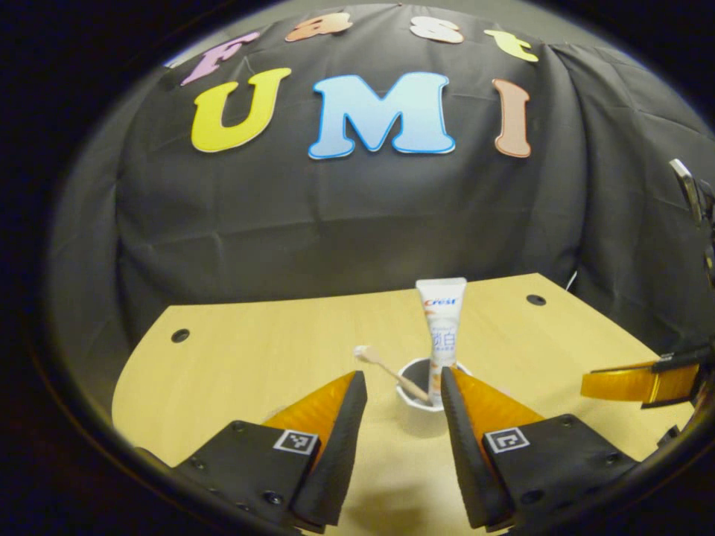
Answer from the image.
**Question:** Which would the camera see as farther away: point column 537, row 234 or point column 456, row 118?
**Answer:** Point column 537, row 234

**Question:** delta depth point column 431, row 231 vs point column 234, row 326, in cm?
**Answer:** Roughly 16.8 cm

**Question:** Say how far point column 234, row 326 is from point column 430, row 123. I need it in cm.
**Answer:** Roughly 77.9 cm

**Question:** Give the 3D distance separating point column 537, row 234 and point column 431, row 231. I need it in cm.
**Answer:** Roughly 41.3 cm

**Question:** Which is closer to where the photo was taken from, point column 285, row 425 or point column 234, row 257?
**Answer:** Point column 285, row 425

**Question:** distance from camera to point column 430, row 123, in cm?
**Answer:** Roughly 53.9 cm

**Question:** How far apart are point column 456, row 118 and point column 234, row 257 in real space, point to point, in cm?
**Answer:** Roughly 79.2 cm

